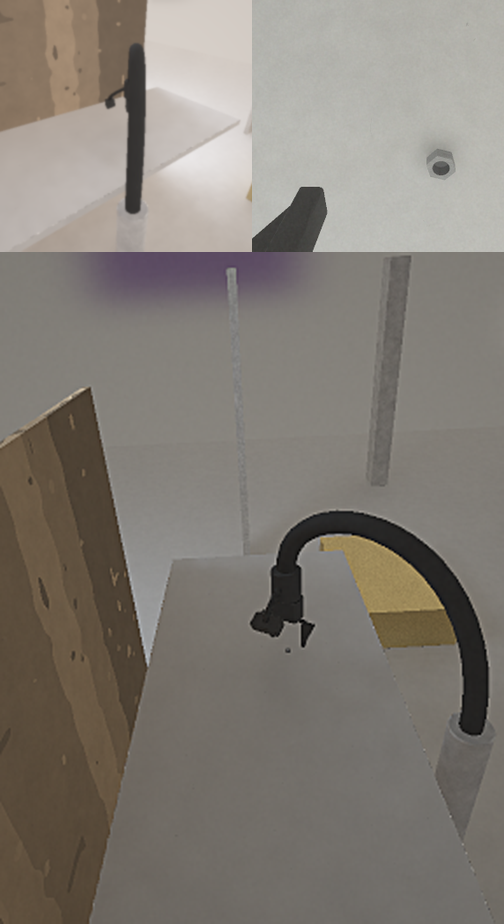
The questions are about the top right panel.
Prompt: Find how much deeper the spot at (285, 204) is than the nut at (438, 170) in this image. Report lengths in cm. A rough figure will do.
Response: About 3 cm.

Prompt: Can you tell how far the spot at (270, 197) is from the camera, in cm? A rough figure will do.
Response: It's about 19 cm away.

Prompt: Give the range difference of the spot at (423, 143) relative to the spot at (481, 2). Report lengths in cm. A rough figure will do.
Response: Estimated 4 cm.

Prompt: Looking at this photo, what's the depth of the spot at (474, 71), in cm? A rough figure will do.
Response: Roughly 13 cm from the viewpoint.

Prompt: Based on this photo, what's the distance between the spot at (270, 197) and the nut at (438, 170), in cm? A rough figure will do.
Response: 10 cm

